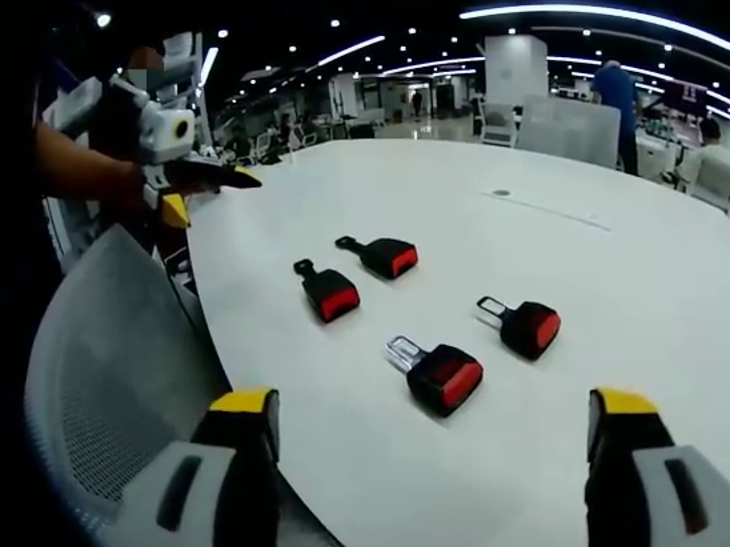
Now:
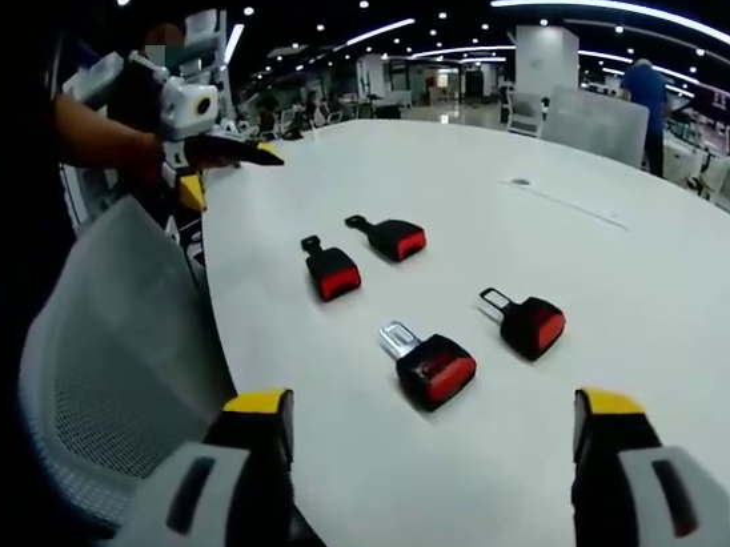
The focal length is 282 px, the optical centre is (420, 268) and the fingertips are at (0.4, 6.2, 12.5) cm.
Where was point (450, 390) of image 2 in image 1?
[461, 395]
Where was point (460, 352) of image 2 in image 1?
[467, 358]
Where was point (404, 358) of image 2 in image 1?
[413, 370]
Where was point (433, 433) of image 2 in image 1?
[447, 438]
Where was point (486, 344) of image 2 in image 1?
[488, 349]
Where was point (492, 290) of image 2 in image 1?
[487, 299]
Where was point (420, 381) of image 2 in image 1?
[431, 390]
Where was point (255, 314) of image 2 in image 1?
[255, 339]
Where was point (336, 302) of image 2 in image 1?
[337, 322]
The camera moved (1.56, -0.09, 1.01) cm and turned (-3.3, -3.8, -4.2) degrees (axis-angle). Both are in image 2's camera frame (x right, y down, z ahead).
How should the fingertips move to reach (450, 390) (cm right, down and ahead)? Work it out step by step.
Match in image 1: (461, 395)
Lens distortion: small
With the camera's turn undone = (461, 395) rotated by (3.3, 3.8, 4.2) degrees = (470, 380)
Shift in x = 470 − 450 = 20 px
Pixels from centre = 470 − 420 = 50 px
Depth = (focal length × move right − pixels from centre × move ahead) ÷ shift = (282 × 1.56 − 50 × 1.01) ÷ 20 = (439.92 − 50.5) ÷ 20 = 389.42 ÷ 20 = 19.5 cm
Right of the camera ≈ 2.3 cm
Down from the camera ≈ 9.1 cm
Offset = (right, down, depth) − fingertips = (2.3, 9.1, 19.5) − (0.4, 6.2, 12.5) = (1.9, 2.9, 7.0) cm
Between the fingers? no
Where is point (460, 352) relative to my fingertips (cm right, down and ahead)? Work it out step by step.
Match in image 1: (467, 358)
Lens distortion: small
With the camera's turn undone = (467, 358) rotated by (3.3, 3.8, 4.2) degrees = (479, 345)
Shift in x = 479 − 460 = 19 px
Pixels from centre = 479 − 420 = 59 px
Depth = (focal length × move right − pixels from centre × move ahead) ÷ shift = (282 × 1.56 − 59 × 1.01) ÷ 19 = (439.92 − 59.59) ÷ 19 = 380.33 ÷ 19 = 20.0 cm
Right of the camera ≈ 2.9 cm
Down from the camera ≈ 6.2 cm
Offset = (right, down, depth) − fingertips = (2.9, 6.2, 20.0) − (0.4, 6.2, 12.5) = (2.5, 0.0, 7.5) cm
Between the fingers? no
